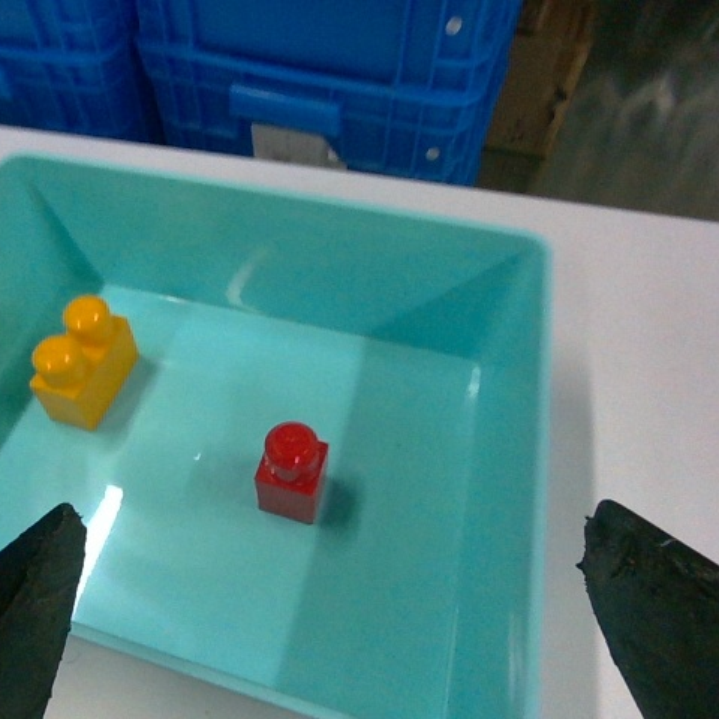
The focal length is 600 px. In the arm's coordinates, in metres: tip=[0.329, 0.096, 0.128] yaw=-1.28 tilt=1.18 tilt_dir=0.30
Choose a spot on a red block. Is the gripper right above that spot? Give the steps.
Red block: at (291, 472)
Spot straight below the gripper: (307, 711)
Error right in the picture ≈ -0.007 m
Error up in the picture ≈ 0.093 m
Picture right, in the arm's axes = (cos(yaw), sin(yaw)) = (cos(-1.28), sin(-1.28)) = (0.287, -0.958)
Picture up, in the arm's axes = (-sin(yaw), cos(yaw)) = (0.958, 0.287)
Move = error right × picture right + error up × picture up = -0.007 × (0.287, -0.958) + 0.093 × (0.958, 0.287) = (0.087, 0.033) m
New position = tip + move = (0.329, 0.096) + (0.087, 0.033) = (0.416, 0.129) m
Length of the move = √(0.087² + 0.033²) = 0.093 m
Lined up (within 0.02 m)? 0.093 ≥ 0.02, so no
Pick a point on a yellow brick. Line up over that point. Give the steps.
Yellow brick: at (83, 364)
Spot straight below the gripper: (307, 711)
Error right in the picture ≈ -0.120 m
Error up in the picture ≈ 0.160 m
Picture right, in the arm's axes = (cos(yaw), sin(yaw)) = (cos(-1.28), sin(-1.28)) = (0.287, -0.958)
Picture up, in the arm's axes = (-sin(yaw), cos(yaw)) = (0.958, 0.287)
Move = error right × picture right + error up × picture up = -0.120 × (0.287, -0.958) + 0.160 × (0.958, 0.287) = (0.119, 0.161) m
New position = tip + move = (0.329, 0.096) + (0.119, 0.161) = (0.448, 0.257) m
Length of the move = √(0.119² + 0.161²) = 0.200 m
Already lined up (within 0.02 m)? 0.200 ≥ 0.02, so no
